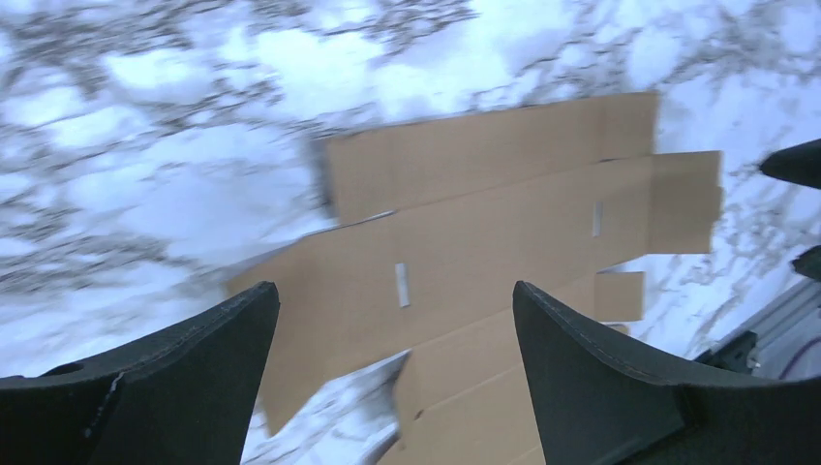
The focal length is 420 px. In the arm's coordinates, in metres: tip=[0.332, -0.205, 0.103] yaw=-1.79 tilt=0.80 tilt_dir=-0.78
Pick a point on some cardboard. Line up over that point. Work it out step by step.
Cardboard: pixel (532, 194)
Going straight down, the gripper lands at: (319, 241)
Gap right in the image ≈ 0.152 m
Gap up in the image ≈ 0.016 m
Image right, in the arm's axes = (cos(yaw), sin(yaw)) = (cos(-1.79), sin(-1.79)) = (-0.217, -0.976)
Image up, in the arm's axes = (-sin(yaw), cos(yaw)) = (0.976, -0.217)
Move = gap right × image right + gap up × image up = 0.152 × (-0.217, -0.976) + 0.016 × (0.976, -0.217) = (-0.017, -0.152) m
Goal = tip + move = (0.332, -0.205) + (-0.017, -0.152) = (0.315, -0.357) m
Length of the move = √((-0.017)² + (-0.152)²) = 0.153 m
Lined up before the move (within 0.02 m)? 0.153 ≥ 0.02, so no
